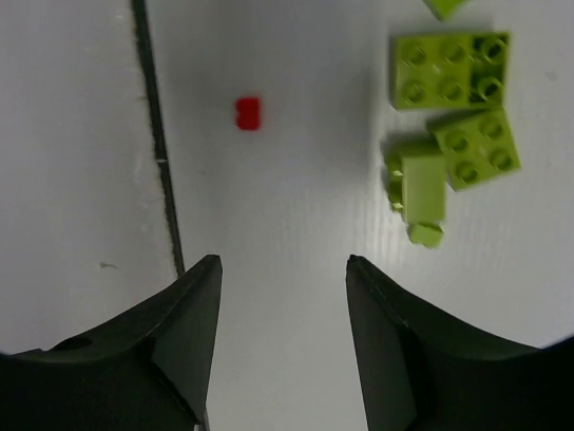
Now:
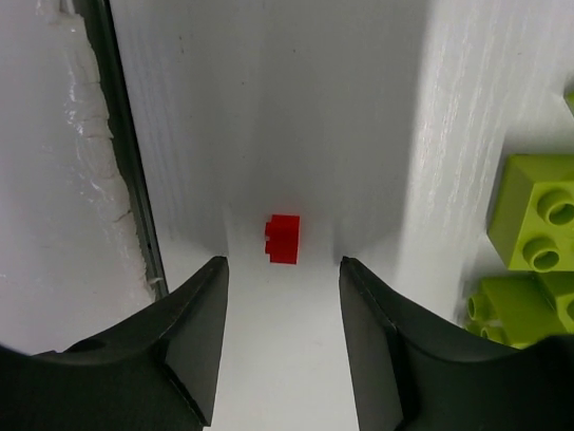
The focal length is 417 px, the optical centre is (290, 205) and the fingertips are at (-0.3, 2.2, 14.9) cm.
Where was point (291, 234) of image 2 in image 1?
[253, 108]
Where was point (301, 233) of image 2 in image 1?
[260, 109]
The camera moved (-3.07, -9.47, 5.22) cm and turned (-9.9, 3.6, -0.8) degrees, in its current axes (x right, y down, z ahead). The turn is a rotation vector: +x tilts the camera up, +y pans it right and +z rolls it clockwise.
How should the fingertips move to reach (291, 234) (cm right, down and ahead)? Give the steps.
Same point in image 1: (253, 108)
Lens distortion: small
Corrected for the turn = (253, 108) rotated by (9.9, -3.6, 0.8) degrees = (225, 26)
Shift in y = 26 - 234 = -208 px
Pixels from centre = 26 - 205 = -179 px
Depth = (focal length * move down - pixels from centre * move ahead) / shift = (417 * (-9.47) - (-179) * 5.22) / (-208) = (-3948.99 - (-934.38)) / (-208) = -3014.61 / (-208) = 14.5 cm
Right of the camera = (x - centre x) * depth / focal length = (291 - 290) * 14.5 / 417 = 0.0 cm
Down from the camera = (y - centre y) * depth / focal length = (234 - 205) * 14.5 / 417 = 1.0 cm
Offset = (right, down, depth) - fingertips = (0.0, 1.0, 14.5) - (-0.3, 2.2, 14.9) = (0.3, -1.2, -0.4) cm
Between the fingers? maybe
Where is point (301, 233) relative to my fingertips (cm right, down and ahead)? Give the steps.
Same point in image 1: (260, 109)
Lens distortion: small
Corrected for the turn = (260, 109) rotated by (9.9, -3.6, 0.8) degrees = (233, 28)
Shift in y = 28 - 233 = -205 px
Pixels from centre = 28 - 205 = -177 px
Depth = (focal length * move down - pixels from centre * move ahead) / shift = (417 * (-9.47) - (-177) * 5.22) / (-205) = (-3948.99 - (-923.94)) / (-205) = -3025.05 / (-205) = 14.8 cm
Right of the camera = (x - centre x) * depth / focal length = (301 - 290) * 14.8 / 417 = 0.4 cm
Down from the camera = (y - centre y) * depth / focal length = (233 - 205) * 14.8 / 417 = 1.0 cm
Offset = (right, down, depth) - fingertips = (0.4, 1.0, 14.8) - (-0.3, 2.2, 14.9) = (0.7, -1.2, -0.1) cm
Between the fingers? maybe
